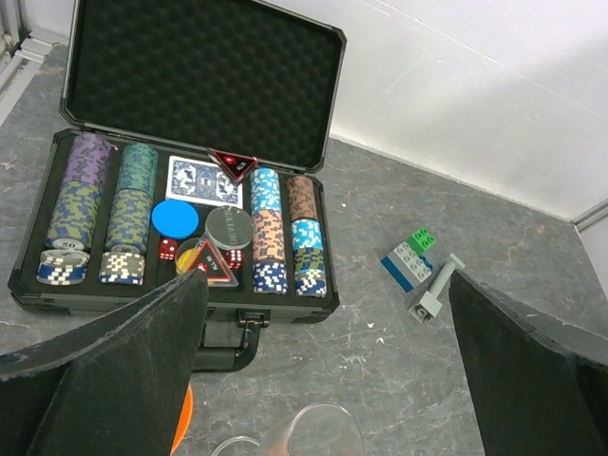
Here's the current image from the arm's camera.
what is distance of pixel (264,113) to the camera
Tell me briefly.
Relative to the camera, pixel (264,113) sits at a depth of 22.9 in.

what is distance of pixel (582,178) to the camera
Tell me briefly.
Relative to the camera, pixel (582,178) sits at a depth of 33.5 in.

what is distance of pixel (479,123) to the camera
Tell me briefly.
Relative to the camera, pixel (479,123) sits at a depth of 29.3 in.

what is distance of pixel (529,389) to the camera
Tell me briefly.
Relative to the camera, pixel (529,389) sits at a depth of 3.3 in.

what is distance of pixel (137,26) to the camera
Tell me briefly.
Relative to the camera, pixel (137,26) sits at a depth of 20.1 in.

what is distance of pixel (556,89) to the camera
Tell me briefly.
Relative to the camera, pixel (556,89) sits at a depth of 26.8 in.

